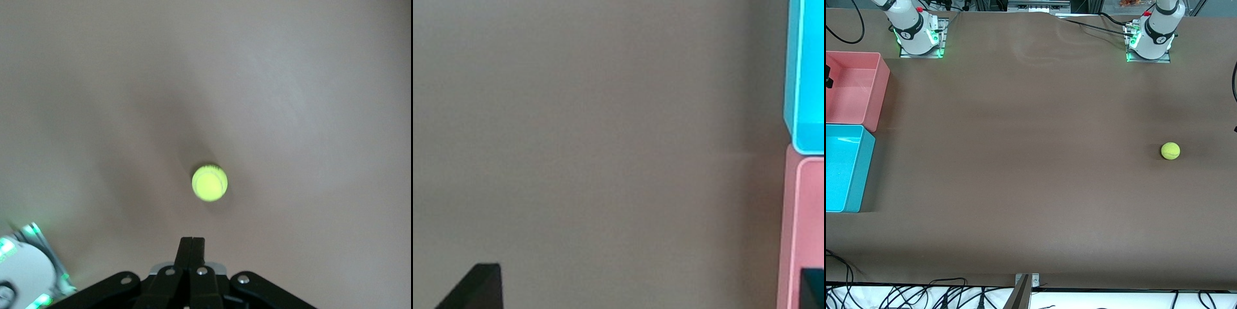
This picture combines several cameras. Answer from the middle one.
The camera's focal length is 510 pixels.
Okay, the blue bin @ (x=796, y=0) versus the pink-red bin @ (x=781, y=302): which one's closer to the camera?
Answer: blue bin
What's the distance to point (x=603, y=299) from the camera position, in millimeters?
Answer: 714
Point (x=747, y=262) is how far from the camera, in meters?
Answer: 0.675
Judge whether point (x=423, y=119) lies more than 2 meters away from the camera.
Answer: Nope.
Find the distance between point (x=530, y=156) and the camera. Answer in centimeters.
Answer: 66.9
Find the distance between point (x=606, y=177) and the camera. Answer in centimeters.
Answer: 66.5
